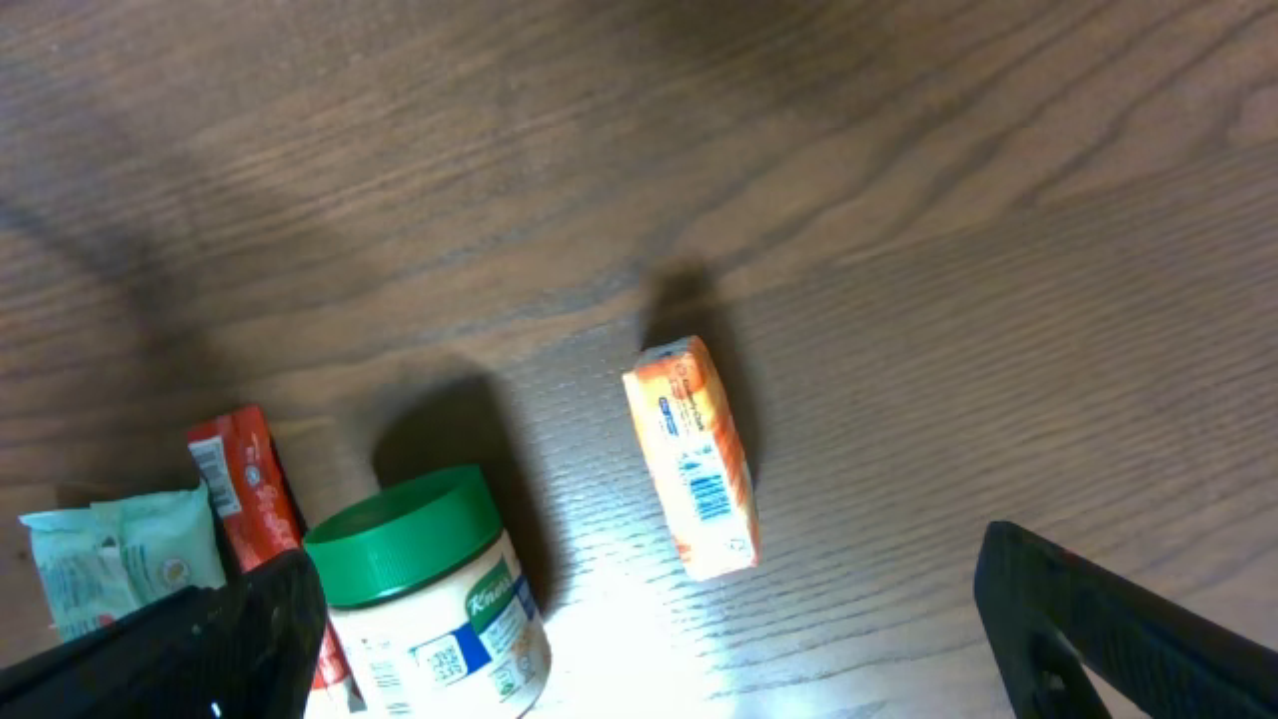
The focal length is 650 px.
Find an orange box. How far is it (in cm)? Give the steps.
Pixel: (681, 412)
Opposite edges: (652, 473), (739, 445)
Apparent size = sqrt((739 - 652)^2 + (473 - 445)^2) = 91 px
True size ≈ 3.1 cm
Distance = focal length * true size / apparent size = 650 * 3.1 / 91 = 22.1 cm
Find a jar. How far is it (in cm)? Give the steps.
Pixel: (432, 610)
Opposite edges: (342, 647), (519, 575)
Apparent size = sqrt((519 - 342)^2 + (647 - 575)^2) = 191 px
True size ≈ 6.2 cm
Distance = focal length * true size / apparent size = 650 * 6.2 / 191 = 21.1 cm
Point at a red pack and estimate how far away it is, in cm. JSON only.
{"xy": [232, 450], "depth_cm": 26.6}
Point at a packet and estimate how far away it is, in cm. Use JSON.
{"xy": [126, 550], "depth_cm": 26.1}
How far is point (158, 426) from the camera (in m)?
0.275
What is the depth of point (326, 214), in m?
0.259
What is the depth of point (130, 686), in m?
0.062
